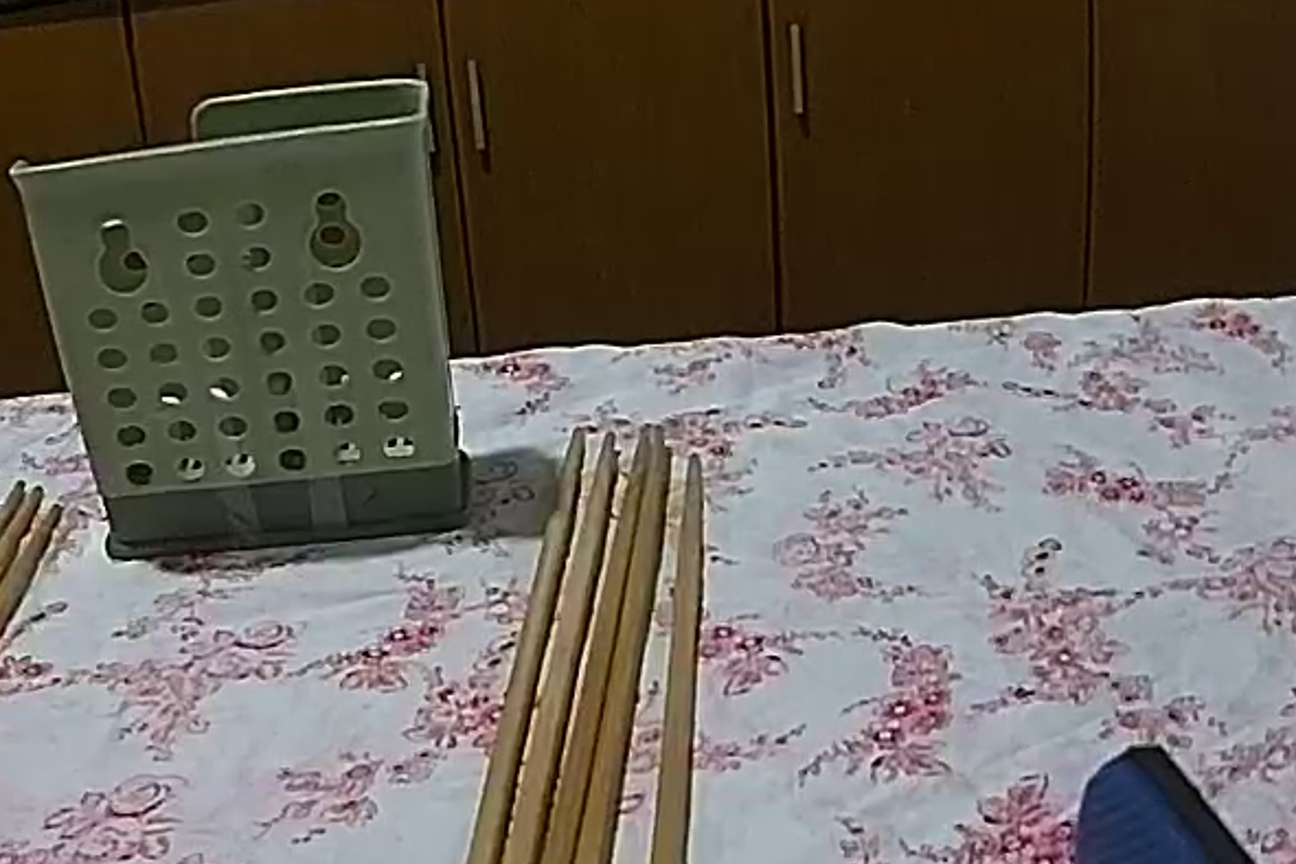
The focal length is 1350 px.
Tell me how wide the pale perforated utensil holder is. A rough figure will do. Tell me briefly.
Something like 13 cm.
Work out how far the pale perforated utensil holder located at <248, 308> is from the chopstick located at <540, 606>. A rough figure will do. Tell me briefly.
Straight line: 13 cm.
